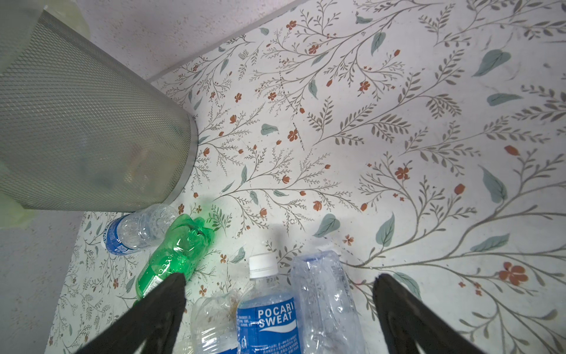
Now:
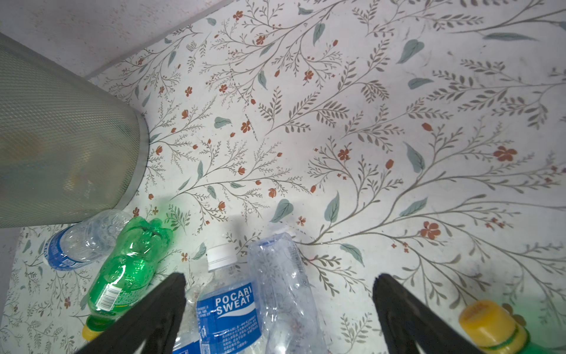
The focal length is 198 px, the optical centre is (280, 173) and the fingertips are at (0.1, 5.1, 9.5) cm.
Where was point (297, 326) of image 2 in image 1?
out of view
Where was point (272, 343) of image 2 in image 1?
out of view
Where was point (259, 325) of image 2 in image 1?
[300, 346]
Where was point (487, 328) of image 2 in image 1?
out of view
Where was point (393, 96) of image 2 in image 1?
[467, 113]
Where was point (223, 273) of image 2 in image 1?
[263, 283]
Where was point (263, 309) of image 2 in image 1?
[307, 331]
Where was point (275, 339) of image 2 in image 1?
out of view
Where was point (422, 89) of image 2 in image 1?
[506, 106]
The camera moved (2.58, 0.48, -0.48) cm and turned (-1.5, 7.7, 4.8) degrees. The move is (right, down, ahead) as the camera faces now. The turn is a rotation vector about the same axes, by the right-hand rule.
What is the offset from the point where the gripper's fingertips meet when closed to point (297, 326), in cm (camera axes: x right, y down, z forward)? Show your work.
Same point in image 1: out of view, so can't triangulate
Depth ≈ 20.2 cm
Right of the camera ≈ 1.7 cm
Down from the camera ≈ 14.6 cm
Offset = (right, down, depth) − fingertips = (1.7, 14.6, 20.2) − (0.1, 5.1, 9.5) = (1.6, 9.5, 10.7) cm
Would the fingertips close on that exact spot? no
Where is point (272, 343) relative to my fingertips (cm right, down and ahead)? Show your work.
Same point in image 1: out of view, so can't triangulate
Depth ≈ 17.2 cm
Right of the camera ≈ -0.7 cm
Down from the camera ≈ 13.8 cm
Offset = (right, down, depth) − fingertips = (-0.7, 13.8, 17.2) − (0.1, 5.1, 9.5) = (-0.8, 8.7, 7.7) cm
Would the fingertips close on that exact spot? no
